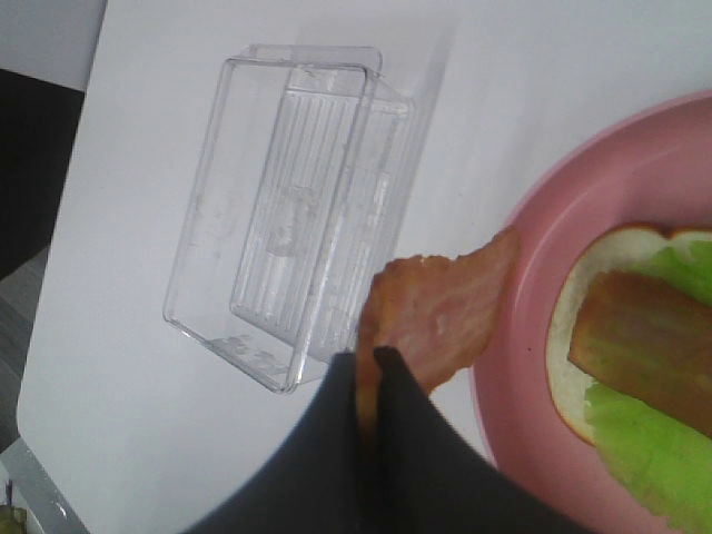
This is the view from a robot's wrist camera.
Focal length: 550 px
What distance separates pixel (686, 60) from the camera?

242mm

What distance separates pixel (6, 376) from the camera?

2291mm

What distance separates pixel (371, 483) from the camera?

102mm

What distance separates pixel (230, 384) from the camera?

411mm

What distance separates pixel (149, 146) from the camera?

521mm

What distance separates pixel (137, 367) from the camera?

494mm

